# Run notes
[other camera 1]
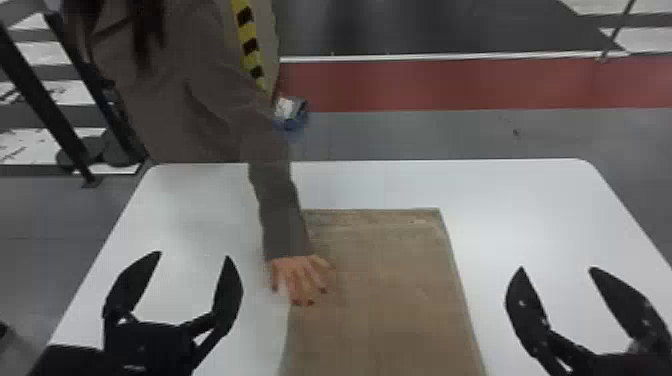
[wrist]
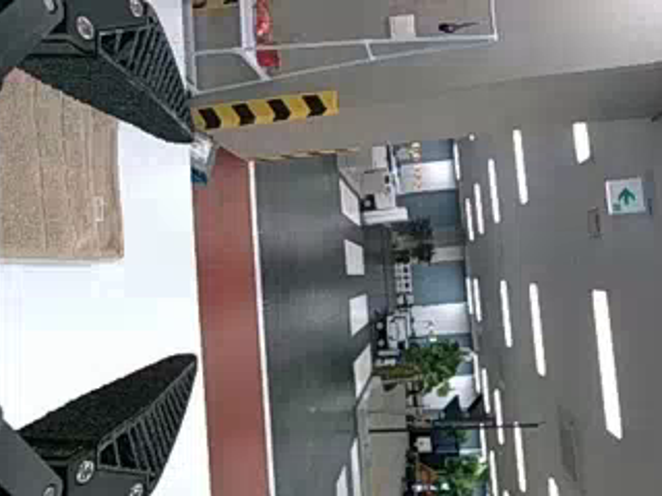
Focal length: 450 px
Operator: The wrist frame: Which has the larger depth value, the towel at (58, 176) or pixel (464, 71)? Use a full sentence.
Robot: Between the towel at (58, 176) and pixel (464, 71), the one lying at greater depth is pixel (464, 71).
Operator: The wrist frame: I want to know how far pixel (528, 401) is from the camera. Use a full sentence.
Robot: The picture puts pixel (528, 401) at a depth of 7.05 m.
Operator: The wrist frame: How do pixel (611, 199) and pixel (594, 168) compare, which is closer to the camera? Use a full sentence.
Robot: Of pixel (594, 168) and pixel (611, 199), the one nearer the lens is pixel (611, 199).
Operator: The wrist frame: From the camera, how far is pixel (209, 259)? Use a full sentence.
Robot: From where the picture was taken, pixel (209, 259) is about 2.67 m away.
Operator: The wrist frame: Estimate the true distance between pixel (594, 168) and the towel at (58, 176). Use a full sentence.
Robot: The direct distance between pixel (594, 168) and the towel at (58, 176) works out to 4.13 m.
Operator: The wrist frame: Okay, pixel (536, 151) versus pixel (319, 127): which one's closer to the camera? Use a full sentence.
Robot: Looking at pixel (536, 151) and pixel (319, 127), the camera sits closer to pixel (319, 127).
